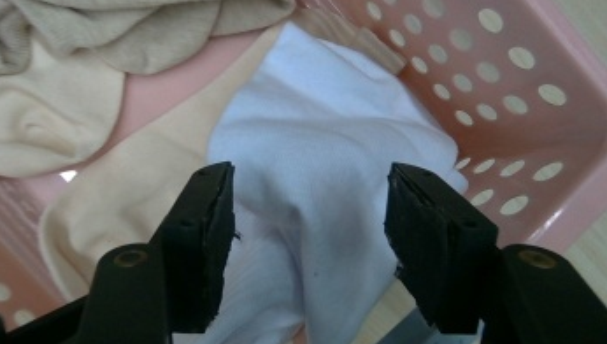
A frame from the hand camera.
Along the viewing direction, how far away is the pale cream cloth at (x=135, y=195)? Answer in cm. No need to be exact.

about 17 cm

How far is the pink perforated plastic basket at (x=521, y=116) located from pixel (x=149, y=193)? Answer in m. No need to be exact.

about 0.15 m

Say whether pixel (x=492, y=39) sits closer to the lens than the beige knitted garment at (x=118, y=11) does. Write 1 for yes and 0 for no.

1

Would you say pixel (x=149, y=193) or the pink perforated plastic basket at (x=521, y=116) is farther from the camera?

pixel (x=149, y=193)

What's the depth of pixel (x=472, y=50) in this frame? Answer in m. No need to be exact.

about 0.14 m

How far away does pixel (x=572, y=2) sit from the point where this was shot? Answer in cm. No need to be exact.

about 20 cm

